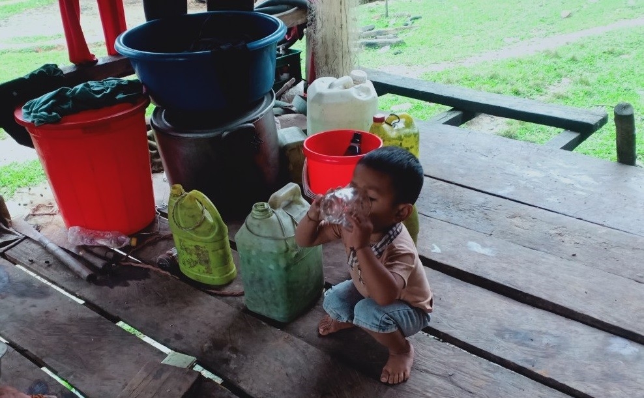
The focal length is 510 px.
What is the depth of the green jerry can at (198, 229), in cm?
197.8
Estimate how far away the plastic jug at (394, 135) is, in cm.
249.4
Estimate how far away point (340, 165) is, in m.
2.299
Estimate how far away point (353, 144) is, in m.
2.311
